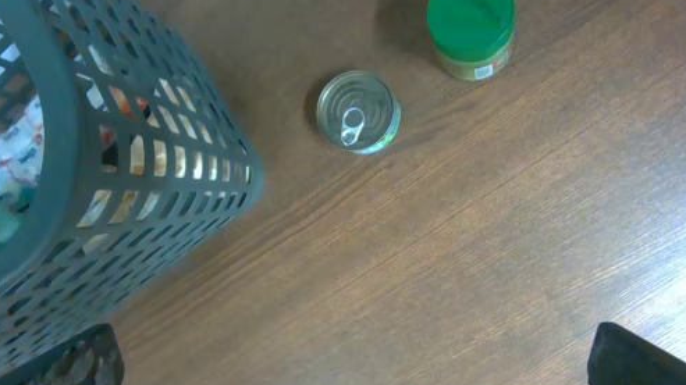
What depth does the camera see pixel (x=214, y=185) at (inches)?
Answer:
14.6
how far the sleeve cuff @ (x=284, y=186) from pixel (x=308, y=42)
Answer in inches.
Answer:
Not in this picture.
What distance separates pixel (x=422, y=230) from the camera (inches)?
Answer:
16.8
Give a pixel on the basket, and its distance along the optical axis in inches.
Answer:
(x=127, y=114), 10.8 inches
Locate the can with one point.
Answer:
(x=358, y=111)
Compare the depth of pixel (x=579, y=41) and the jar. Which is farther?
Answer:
pixel (x=579, y=41)
